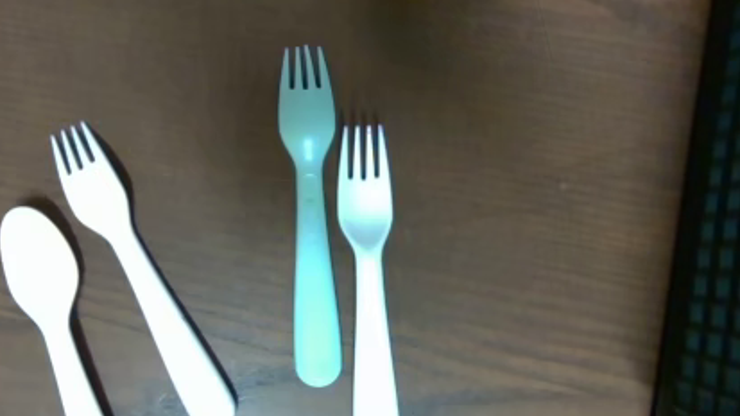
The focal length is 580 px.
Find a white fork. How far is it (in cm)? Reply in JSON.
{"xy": [364, 176], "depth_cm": 27.3}
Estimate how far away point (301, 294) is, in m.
0.28
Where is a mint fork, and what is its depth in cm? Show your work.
Location: (305, 86)
Edges: (305, 47), (315, 386)
Span in pixels = √((315 − 305)² + (386 − 47)²) = 339 px
Physical span ≈ 16.0 cm
Distance = focal length × physical span ÷ span in pixels = 580 × 16.0 ÷ 339 = 27.4 cm
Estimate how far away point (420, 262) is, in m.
0.28
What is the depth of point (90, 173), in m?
0.27
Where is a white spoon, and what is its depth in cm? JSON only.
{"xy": [42, 271], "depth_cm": 27.1}
